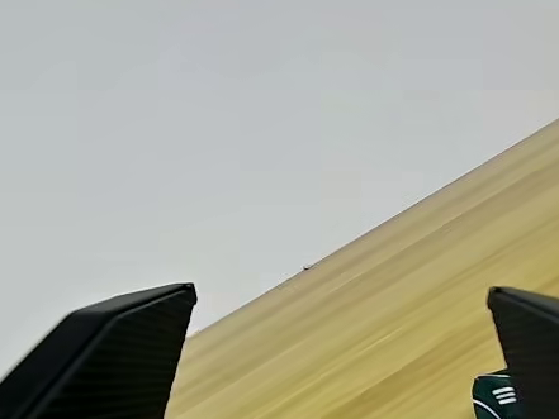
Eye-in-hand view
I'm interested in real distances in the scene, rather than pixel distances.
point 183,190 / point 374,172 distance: 14.7 inches.
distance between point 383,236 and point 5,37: 28.8 inches.
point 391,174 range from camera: 30.5 inches.
